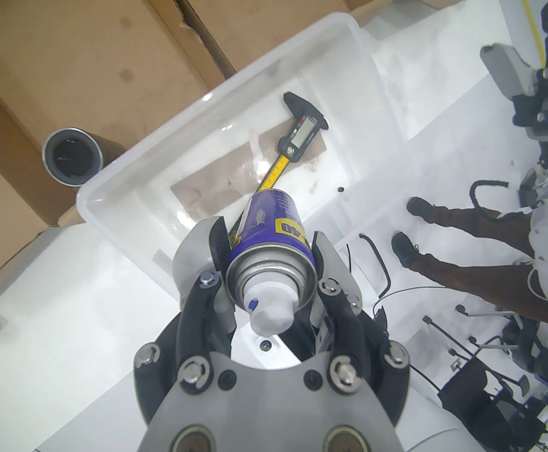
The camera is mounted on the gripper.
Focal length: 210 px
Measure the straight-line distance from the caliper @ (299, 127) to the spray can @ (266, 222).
204 millimeters.
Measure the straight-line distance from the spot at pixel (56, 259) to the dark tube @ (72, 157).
153 millimeters.
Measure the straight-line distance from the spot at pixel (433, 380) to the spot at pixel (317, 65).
2547 millimeters.
